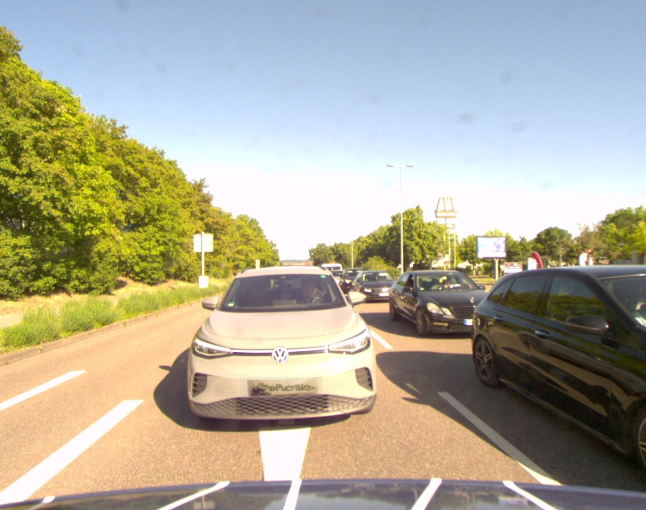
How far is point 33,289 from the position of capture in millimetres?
15631

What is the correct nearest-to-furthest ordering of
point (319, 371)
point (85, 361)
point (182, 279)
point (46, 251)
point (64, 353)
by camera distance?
point (319, 371) → point (85, 361) → point (64, 353) → point (46, 251) → point (182, 279)

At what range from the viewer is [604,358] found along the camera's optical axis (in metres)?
3.22

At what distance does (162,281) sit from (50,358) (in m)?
26.2

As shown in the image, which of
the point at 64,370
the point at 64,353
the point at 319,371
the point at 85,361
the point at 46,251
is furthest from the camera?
the point at 46,251

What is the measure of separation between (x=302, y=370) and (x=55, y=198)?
1409 centimetres

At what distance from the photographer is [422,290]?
39.4 feet

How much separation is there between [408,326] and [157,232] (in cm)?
2145

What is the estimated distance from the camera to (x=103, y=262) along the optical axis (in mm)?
19750

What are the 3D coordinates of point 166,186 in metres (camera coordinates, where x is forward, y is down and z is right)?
(30.25, -5.13, -11.79)

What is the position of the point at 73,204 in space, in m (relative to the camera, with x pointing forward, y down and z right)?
(14.97, -1.89, -9.44)

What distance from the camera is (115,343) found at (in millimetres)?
10009

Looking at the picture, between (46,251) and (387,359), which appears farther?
(46,251)

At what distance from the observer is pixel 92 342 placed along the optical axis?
403 inches

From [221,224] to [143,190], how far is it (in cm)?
1558

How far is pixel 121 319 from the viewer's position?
1272 cm

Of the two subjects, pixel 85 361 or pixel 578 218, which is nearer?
pixel 85 361

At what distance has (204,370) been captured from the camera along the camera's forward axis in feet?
12.8

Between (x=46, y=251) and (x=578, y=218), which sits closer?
(x=46, y=251)

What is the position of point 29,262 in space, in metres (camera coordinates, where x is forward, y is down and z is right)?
(13.81, 0.25, -10.38)

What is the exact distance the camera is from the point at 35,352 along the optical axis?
26.6 ft

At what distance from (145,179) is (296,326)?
26.8 m

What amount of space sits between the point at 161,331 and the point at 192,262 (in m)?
27.4
